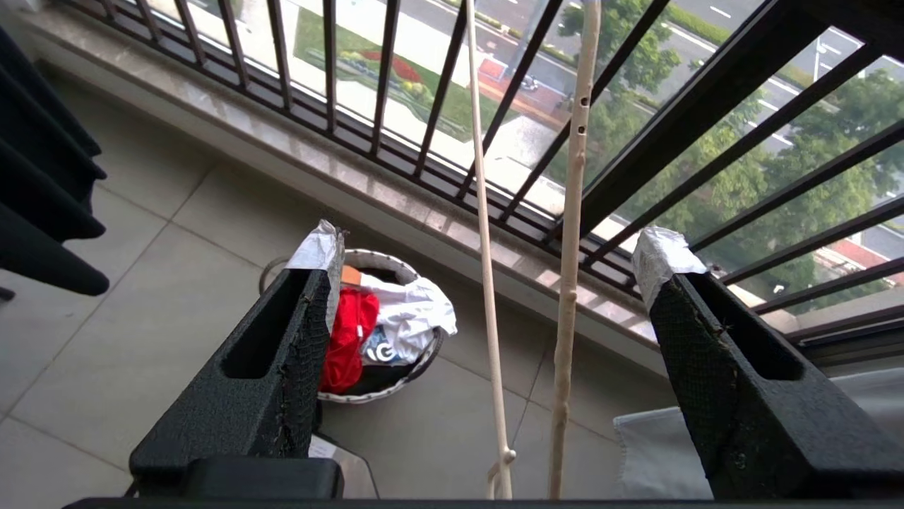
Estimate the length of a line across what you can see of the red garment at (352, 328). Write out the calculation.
Actual size ≈ 21.7 cm
Edges: (338, 393), (361, 291)
Size in pixels = √((361 - 338)² + (393 - 291)²) = 105 px
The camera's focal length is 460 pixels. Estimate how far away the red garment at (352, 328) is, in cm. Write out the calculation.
Distance = focal length · actual size / size in pixels = 460 · 21.7 / 105 = 95.1 cm
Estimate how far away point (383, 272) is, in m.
1.11
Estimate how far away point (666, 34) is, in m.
0.66
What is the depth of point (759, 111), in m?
0.71
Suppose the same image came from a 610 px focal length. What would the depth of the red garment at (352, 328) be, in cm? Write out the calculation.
Distance = focal length · actual size / size in pixels = 610 · 21.7 / 105 = 126.1 cm
